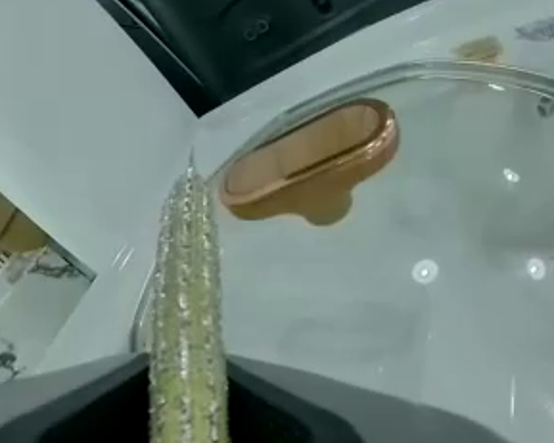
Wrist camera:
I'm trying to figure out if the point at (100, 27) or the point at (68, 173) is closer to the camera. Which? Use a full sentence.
Between the point at (100, 27) and the point at (68, 173), the one that comes first in depth is the point at (68, 173).

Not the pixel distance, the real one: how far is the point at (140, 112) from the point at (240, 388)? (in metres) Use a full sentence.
The distance from the point at (140, 112) to the point at (240, 388) is 0.376 m.

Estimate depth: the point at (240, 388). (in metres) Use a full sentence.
The picture puts the point at (240, 388) at a depth of 0.077 m.

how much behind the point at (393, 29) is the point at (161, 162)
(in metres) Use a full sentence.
Taking the point at (393, 29) as the reference, the point at (161, 162) is farther away by 0.120 m.

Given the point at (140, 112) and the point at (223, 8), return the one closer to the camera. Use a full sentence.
Weighing the point at (140, 112) against the point at (223, 8) for camera distance, the nearer is the point at (140, 112).

